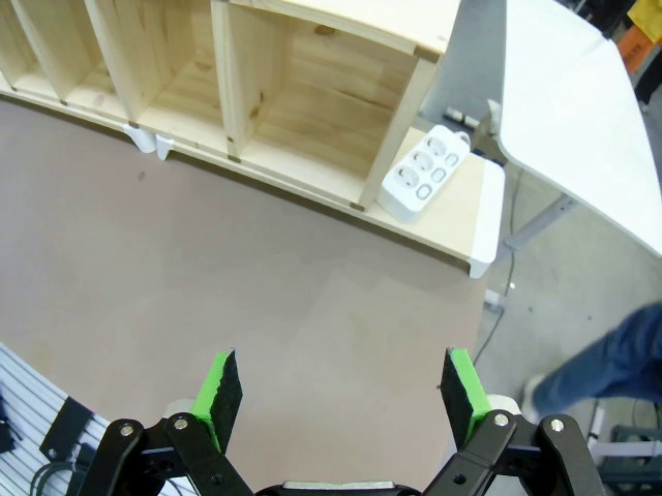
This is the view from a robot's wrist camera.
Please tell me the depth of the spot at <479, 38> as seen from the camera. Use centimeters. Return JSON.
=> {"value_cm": 234.0}
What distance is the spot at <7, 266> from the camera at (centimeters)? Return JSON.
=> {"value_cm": 45.8}
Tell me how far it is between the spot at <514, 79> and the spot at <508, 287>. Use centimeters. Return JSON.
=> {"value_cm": 105.6}
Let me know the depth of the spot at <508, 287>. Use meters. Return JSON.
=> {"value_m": 1.612}
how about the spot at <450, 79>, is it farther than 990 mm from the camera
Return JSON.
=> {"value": true}
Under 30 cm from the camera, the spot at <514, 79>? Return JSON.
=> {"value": false}
